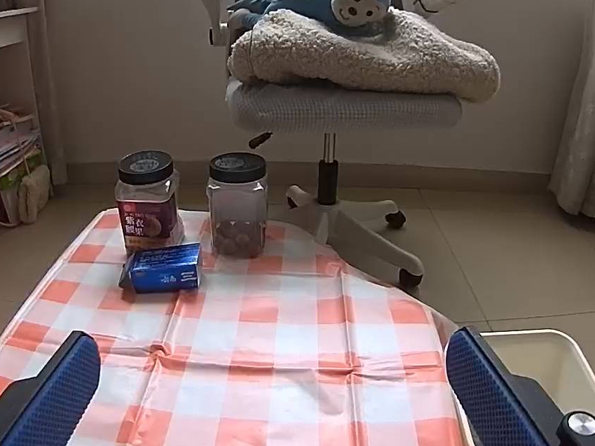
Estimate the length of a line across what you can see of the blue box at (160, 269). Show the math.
Real size ≈ 6.9 cm
Edge pixels: (158, 248), (163, 291)
Size in pixels = √((163 − 158)² + (291 − 248)²) = 43 px
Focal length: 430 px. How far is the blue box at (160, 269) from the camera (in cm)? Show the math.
Distance from the camera = focal length × real size / size in pixels = 430 × 6.9 / 43 = 69.0 cm
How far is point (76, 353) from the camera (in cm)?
9.9
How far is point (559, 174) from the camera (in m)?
1.40
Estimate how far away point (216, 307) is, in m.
0.63
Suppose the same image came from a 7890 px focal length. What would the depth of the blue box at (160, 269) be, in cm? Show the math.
Distance from the camera = focal length × real size / size in pixels = 7890 × 6.9 / 43 = 1266.1 cm
